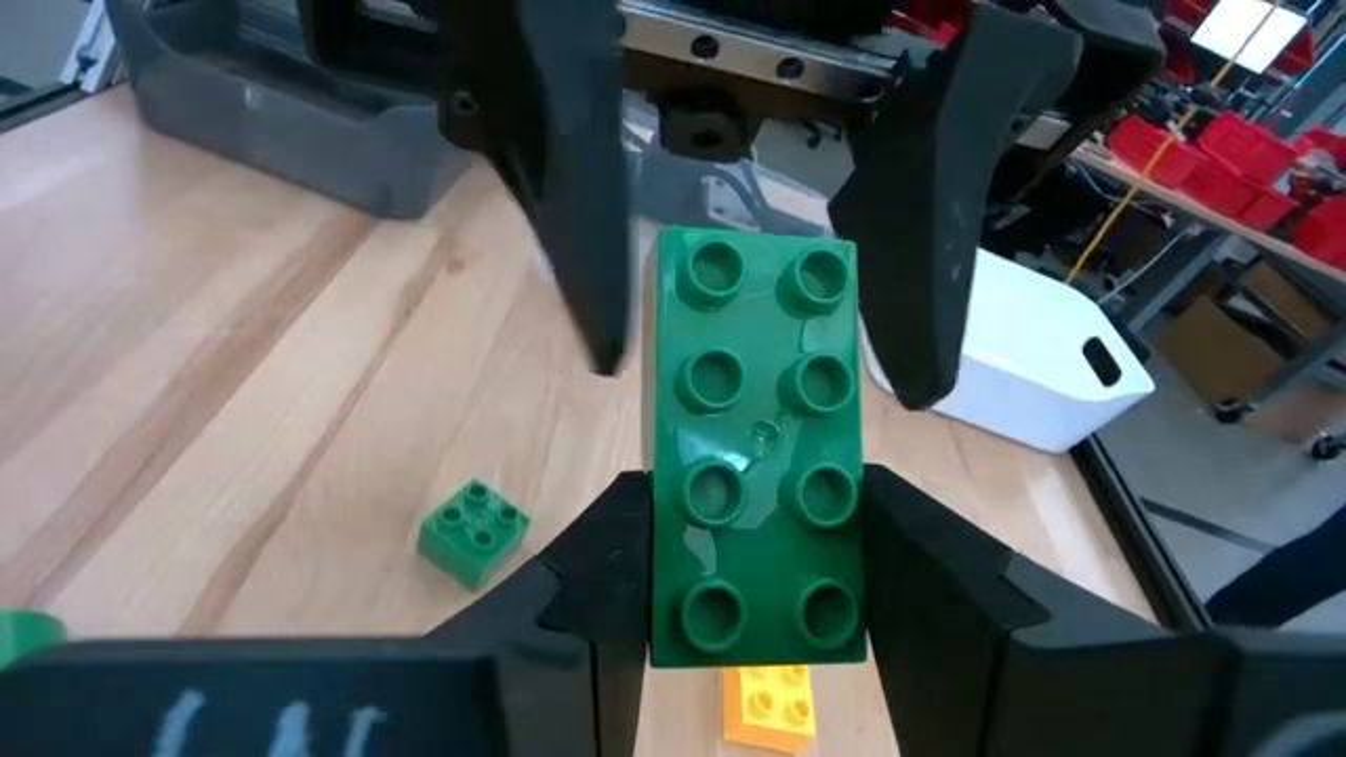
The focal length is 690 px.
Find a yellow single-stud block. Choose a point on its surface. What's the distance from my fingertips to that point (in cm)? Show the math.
Where the fingertips would meet: at (742, 499), depth ~ 10.9 cm
Yellow single-stud block: at (768, 692), depth ~ 25.3 cm
Ahead = object depth - fingertip depth = 25.3 - 10.9 = 14.4 cm
Right of the fingertips ~ 2.4 cm
Down from the fingertips ~ 9.7 cm
Distance = sqrt(ahead**2 + right**2 + down**2) = sqrt(14.4**2 + 2.4**2 + 9.7**2) = 17.5 cm
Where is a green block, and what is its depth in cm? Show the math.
Position in the image: (749, 297)
Opposite edges: (748, 234), (757, 663)
Apparent size = sqrt((757 - 748)**2 + (663 - 234)**2) = 429 px
Real size ~ 6.2 cm
Depth = focal length * real size / apparent size = 690 * 6.2 / 429 = 10.0 cm
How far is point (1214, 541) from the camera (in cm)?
205.9
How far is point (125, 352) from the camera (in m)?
0.273
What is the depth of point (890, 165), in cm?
13.7
